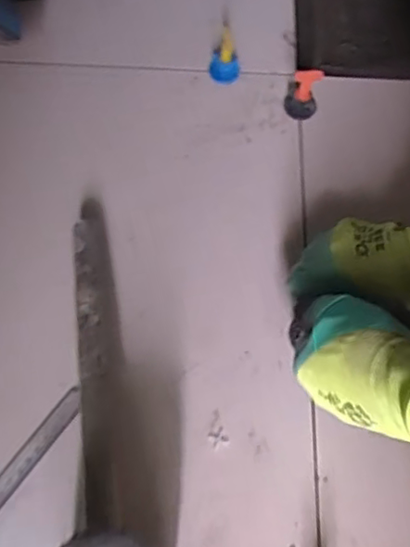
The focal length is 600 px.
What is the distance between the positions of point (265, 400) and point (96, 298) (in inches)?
6.19

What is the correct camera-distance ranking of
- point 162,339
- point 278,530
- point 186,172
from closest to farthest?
point 278,530
point 162,339
point 186,172

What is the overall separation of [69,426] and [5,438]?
52 mm

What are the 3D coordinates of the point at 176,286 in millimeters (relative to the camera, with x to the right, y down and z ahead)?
(-25, 11, 526)

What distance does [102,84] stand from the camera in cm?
57.8

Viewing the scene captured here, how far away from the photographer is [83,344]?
0.443 m

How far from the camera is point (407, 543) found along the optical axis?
44.6 centimetres

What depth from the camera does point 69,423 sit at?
465mm

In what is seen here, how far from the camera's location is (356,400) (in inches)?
14.87

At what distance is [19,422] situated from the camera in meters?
0.474

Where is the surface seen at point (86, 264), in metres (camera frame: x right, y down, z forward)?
(-0.094, -0.007, 0.476)

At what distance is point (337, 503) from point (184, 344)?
165 mm

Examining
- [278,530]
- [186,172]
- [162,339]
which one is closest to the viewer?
[278,530]

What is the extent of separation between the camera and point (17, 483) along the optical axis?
0.449 meters

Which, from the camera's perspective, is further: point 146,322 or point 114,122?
point 114,122

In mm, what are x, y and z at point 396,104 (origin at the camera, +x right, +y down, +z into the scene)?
(194, -172, 600)

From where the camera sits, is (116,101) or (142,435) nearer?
(142,435)

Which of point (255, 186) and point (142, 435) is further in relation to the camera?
point (255, 186)

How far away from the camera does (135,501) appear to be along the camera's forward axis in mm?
441

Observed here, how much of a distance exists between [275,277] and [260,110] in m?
0.175

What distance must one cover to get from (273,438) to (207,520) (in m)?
0.078

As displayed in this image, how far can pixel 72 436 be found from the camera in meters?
0.462

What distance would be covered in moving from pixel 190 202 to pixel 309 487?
0.849 ft
